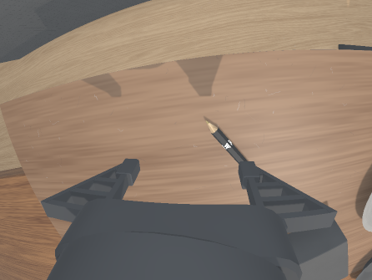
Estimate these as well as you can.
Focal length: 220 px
The distance from the camera to the box located at (319, 258) is 182 millimetres.
The distance between the lens and the pencil located at (226, 143) is 177 millimetres.
In the real scene, pixel (258, 114) and the box located at (319, 258) are separated by 176 millimetres, point to point.
Pixel (322, 9) sits 651 millimetres from the camera.
